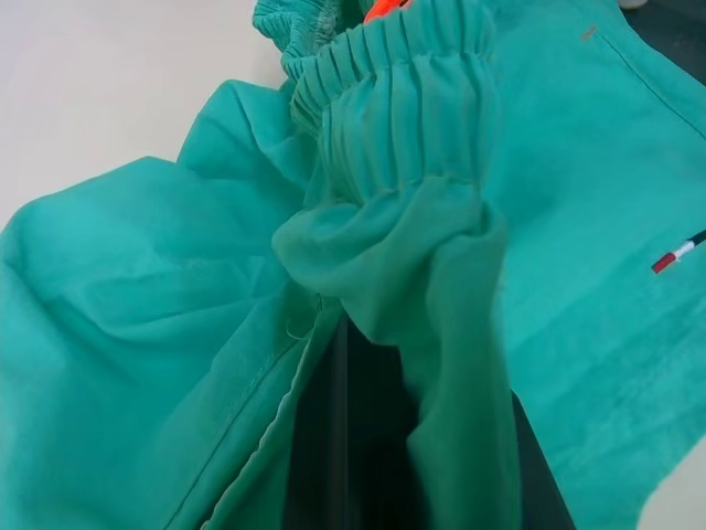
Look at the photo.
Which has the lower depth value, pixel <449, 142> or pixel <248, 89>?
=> pixel <449, 142>
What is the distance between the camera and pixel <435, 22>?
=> around 6.8 centimeters
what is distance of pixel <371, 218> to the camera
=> around 6.8 centimeters
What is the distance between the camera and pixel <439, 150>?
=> around 6.6 centimeters
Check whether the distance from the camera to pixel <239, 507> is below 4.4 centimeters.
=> no
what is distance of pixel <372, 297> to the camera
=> around 6.4 centimeters
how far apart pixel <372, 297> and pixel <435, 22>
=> around 4.4 centimeters
